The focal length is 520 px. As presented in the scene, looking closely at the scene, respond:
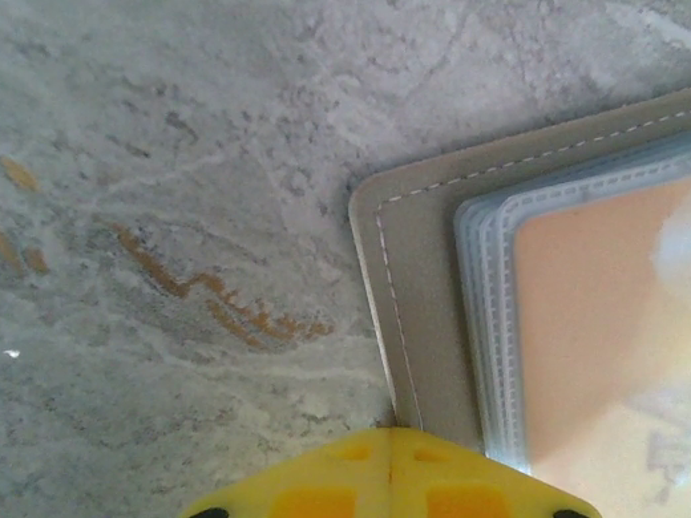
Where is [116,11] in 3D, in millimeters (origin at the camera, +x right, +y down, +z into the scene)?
(-26, -28, 61)

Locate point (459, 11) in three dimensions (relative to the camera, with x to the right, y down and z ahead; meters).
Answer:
(0.016, -0.034, 0.071)

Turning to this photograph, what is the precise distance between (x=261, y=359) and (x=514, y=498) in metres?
0.041

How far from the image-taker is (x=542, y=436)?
0.085 metres

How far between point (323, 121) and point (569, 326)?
47 millimetres

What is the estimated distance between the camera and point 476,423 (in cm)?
9.2

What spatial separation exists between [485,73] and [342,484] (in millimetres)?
61

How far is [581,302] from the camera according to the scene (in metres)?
0.076

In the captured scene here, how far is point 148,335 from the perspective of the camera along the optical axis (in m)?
0.075

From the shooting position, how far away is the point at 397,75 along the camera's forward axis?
7.1 cm

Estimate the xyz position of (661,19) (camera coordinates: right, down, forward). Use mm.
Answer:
(50, -38, 79)

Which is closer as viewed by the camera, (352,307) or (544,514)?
(544,514)

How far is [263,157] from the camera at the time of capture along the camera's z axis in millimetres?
71

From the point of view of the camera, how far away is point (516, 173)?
78 millimetres

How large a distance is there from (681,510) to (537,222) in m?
0.077

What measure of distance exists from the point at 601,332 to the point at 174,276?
0.064m

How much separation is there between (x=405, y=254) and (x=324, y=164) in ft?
0.059

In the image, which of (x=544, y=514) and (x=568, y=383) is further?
(x=568, y=383)

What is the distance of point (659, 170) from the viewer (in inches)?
2.79

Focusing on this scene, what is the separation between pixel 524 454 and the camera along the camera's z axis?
8.6cm
